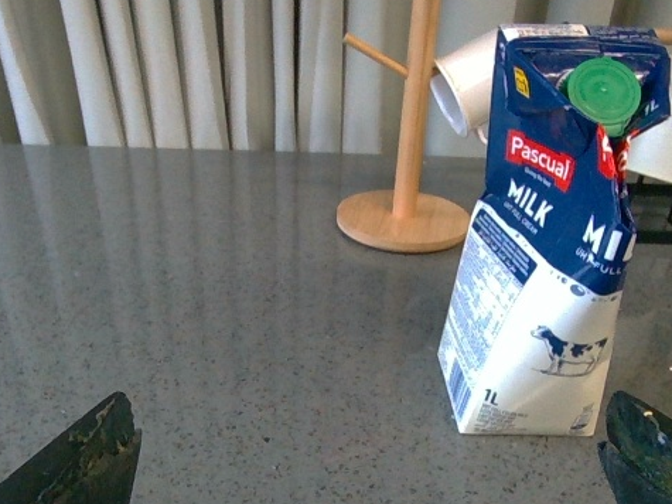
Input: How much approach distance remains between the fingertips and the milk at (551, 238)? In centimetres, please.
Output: approx. 14.8 centimetres
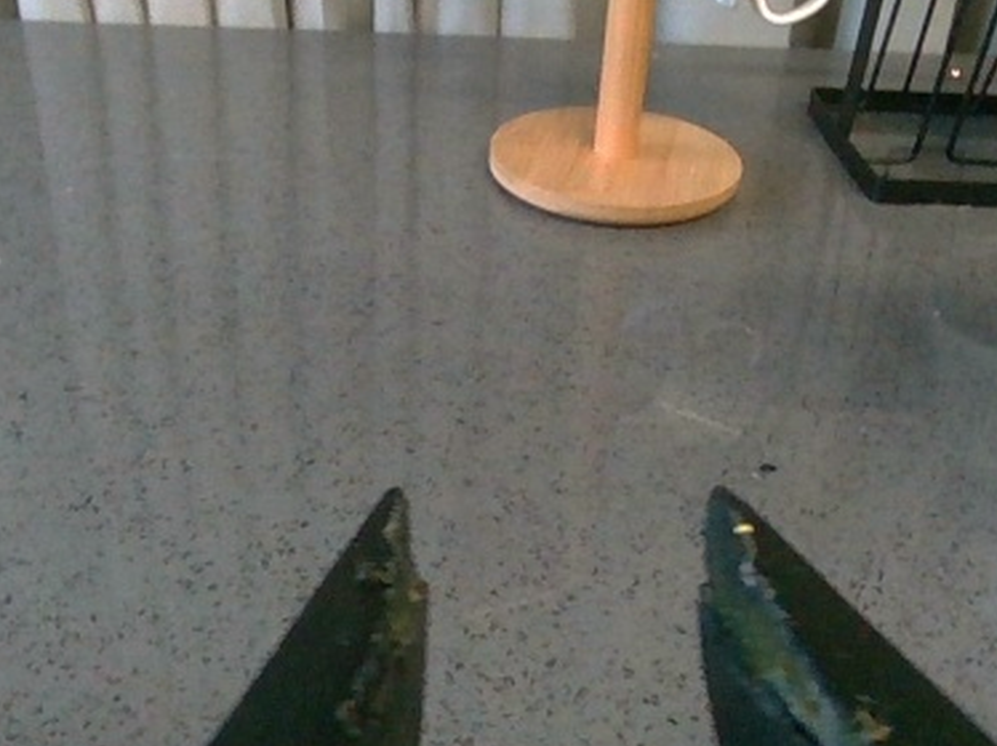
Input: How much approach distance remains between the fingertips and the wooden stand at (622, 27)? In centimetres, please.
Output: approx. 41.0 centimetres
